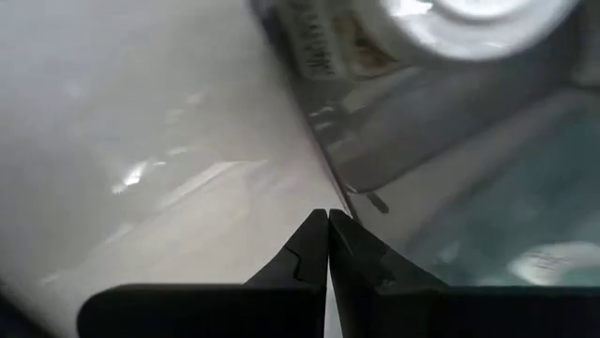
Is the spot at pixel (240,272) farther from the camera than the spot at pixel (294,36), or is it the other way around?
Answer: spot at pixel (240,272)
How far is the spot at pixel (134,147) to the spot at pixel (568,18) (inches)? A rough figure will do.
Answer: 10
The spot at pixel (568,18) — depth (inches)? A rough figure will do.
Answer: 7
